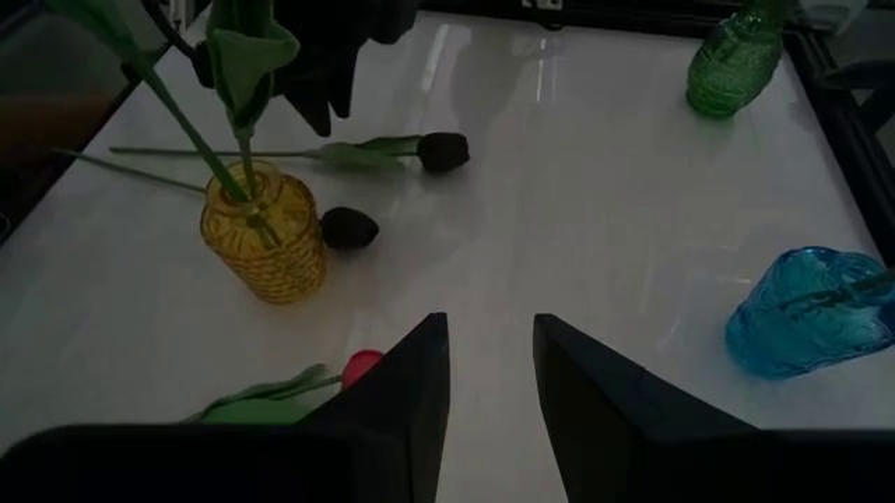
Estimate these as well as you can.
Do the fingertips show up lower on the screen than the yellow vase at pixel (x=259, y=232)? yes
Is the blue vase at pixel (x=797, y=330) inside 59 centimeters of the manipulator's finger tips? yes
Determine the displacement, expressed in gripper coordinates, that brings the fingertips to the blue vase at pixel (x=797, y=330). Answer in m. 0.197 meters to the right, 0.082 meters down, 0.141 meters forward
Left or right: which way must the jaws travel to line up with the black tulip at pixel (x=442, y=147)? left
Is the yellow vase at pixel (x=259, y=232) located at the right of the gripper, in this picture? no
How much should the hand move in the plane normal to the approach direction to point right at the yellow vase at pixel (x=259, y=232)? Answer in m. 0.126 meters to the left, 0.028 meters down
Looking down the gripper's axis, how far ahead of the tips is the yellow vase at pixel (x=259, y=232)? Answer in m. approx. 0.163 meters
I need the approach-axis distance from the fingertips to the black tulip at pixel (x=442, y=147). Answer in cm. approx. 30.7 centimeters
